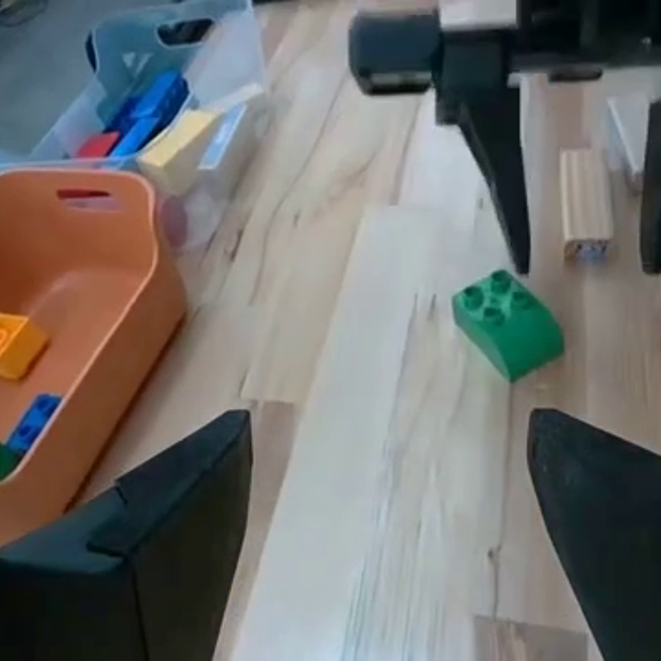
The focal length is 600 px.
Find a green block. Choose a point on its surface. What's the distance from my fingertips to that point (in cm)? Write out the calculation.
Where the fingertips would meet: at (389, 439), depth ≈ 11.0 cm
Green block: at (505, 322), depth ≈ 27.6 cm
Ahead = object depth - fingertip depth = 27.6 - 11.0 = 16.6 cm
Right of the fingertips ≈ 6.9 cm
Down from the fingertips ≈ -2.5 cm
Total distance = √(ahead² + right² + down²) = √(16.6² + 6.9² + (-2.5)²) = 18.1 cm
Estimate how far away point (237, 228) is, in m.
0.399
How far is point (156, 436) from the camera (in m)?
0.308
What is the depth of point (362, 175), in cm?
40.3
